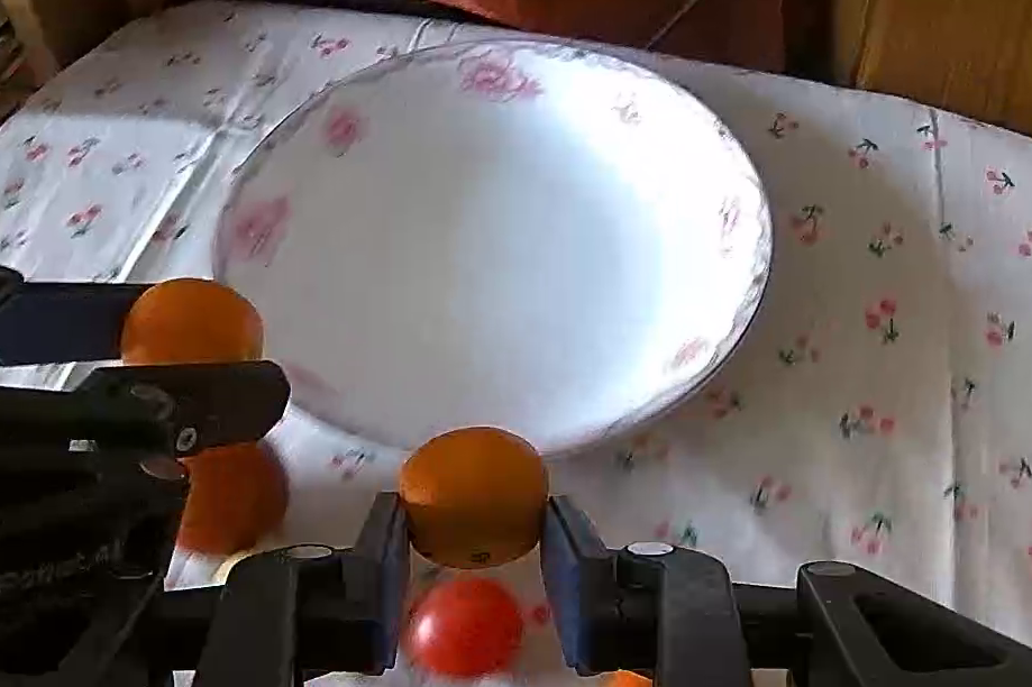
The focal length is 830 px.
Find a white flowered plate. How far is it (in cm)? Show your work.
Pixel: (512, 234)
Edges: (217, 236), (771, 253)
Span in the image = √((771 - 217)² + (253 - 236)²) = 554 px
True span ≈ 18.1 cm
Depth = focal length · true span / span in the image = 830 · 18.1 / 554 = 27.1 cm
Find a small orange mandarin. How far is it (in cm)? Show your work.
Pixel: (474, 486)
Edges: (406, 509), (546, 486)
Span in the image = √((546 - 406)² + (509 - 486)²) = 142 px
True span ≈ 2.5 cm
Depth = focal length · true span / span in the image = 830 · 2.5 / 142 = 14.6 cm
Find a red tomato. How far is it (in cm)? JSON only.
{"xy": [468, 623], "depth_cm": 19.7}
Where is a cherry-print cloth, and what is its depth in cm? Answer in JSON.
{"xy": [998, 375], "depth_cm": 24.1}
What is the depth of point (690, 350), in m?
0.24
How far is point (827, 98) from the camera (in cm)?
30.9
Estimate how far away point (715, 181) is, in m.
0.28
